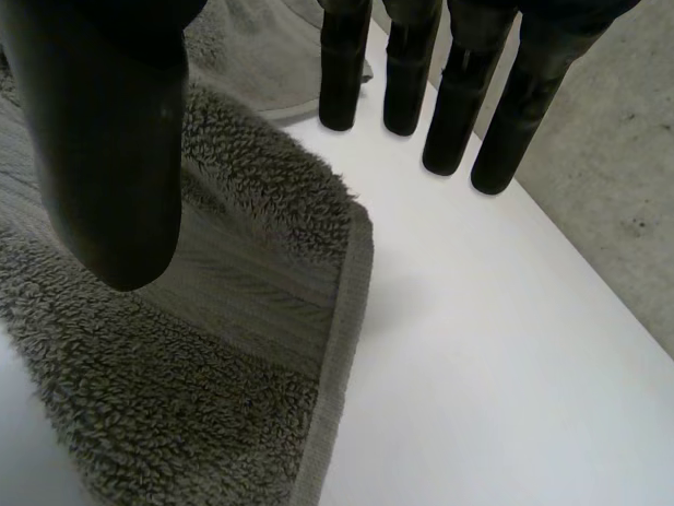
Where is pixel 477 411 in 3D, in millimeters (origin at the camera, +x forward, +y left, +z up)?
(237, -77, -87)

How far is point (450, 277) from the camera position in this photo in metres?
0.317

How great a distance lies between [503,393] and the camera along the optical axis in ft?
0.840

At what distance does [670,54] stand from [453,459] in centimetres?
55.0

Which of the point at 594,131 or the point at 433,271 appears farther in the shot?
the point at 594,131

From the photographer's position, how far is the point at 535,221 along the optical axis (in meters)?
0.546

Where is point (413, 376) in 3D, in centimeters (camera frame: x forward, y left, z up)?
(23.3, -4.1, -6.7)

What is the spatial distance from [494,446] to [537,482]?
0.031 m

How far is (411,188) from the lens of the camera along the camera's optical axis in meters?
0.370

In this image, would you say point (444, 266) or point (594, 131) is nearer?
point (444, 266)

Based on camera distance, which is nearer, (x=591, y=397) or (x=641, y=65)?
(x=591, y=397)

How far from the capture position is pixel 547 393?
284 mm

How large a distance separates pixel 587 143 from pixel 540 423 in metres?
0.441

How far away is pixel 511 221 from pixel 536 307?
0.145 metres

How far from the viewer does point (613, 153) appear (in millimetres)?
544

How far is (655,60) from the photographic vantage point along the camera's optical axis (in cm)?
50.4

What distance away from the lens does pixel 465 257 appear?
1.141 ft

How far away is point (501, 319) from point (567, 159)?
372 millimetres

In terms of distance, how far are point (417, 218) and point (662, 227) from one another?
1.221ft

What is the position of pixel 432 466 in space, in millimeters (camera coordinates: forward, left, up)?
(201, -44, -99)

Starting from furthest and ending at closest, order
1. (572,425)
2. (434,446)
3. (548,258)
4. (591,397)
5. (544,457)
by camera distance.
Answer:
(548,258) → (591,397) → (572,425) → (544,457) → (434,446)

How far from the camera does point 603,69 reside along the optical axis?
53.8 cm

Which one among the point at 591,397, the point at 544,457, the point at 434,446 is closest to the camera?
the point at 434,446
